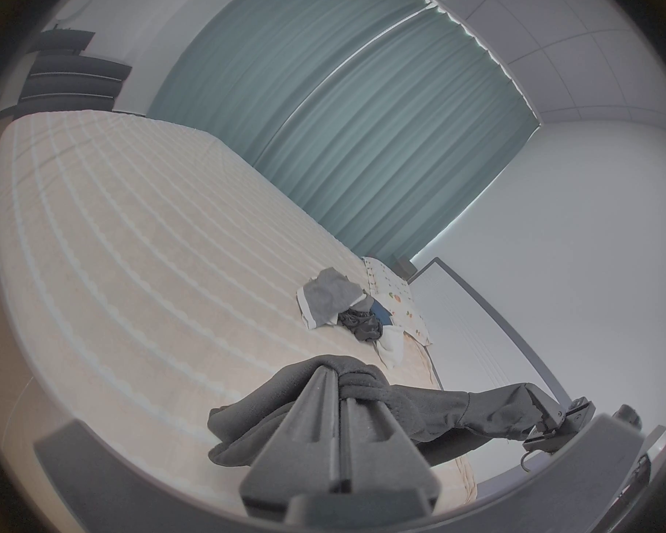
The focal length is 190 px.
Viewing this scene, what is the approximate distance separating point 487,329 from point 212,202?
127.7cm

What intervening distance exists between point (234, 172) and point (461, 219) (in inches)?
71.66

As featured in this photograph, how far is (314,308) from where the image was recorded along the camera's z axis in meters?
0.521

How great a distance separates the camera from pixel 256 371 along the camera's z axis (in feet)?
0.990

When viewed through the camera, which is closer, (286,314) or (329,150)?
(286,314)

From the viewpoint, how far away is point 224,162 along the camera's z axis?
2.956 ft

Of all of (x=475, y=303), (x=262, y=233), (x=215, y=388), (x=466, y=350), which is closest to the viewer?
(x=215, y=388)

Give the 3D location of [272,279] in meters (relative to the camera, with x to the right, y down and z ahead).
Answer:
(-0.173, 0.037, 0.528)

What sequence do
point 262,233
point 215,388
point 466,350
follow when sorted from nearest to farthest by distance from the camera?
point 215,388 < point 262,233 < point 466,350

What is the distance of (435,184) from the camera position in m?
1.508

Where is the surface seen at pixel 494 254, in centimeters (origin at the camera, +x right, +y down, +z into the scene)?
(103.0, -8.0, 98.2)

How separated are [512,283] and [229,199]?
55.35 inches

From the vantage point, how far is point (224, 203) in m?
0.620

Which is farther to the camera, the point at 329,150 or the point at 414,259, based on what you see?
the point at 414,259

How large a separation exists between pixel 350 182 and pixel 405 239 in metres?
0.745

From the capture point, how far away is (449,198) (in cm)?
155.0

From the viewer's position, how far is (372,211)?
5.433ft

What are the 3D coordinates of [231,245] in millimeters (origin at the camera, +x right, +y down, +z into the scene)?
(-286, -59, 500)

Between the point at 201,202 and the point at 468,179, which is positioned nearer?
the point at 201,202

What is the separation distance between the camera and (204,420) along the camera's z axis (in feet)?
0.600

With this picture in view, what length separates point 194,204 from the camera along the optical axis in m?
0.489

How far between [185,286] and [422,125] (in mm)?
1899

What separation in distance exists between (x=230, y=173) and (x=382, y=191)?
3.988 ft
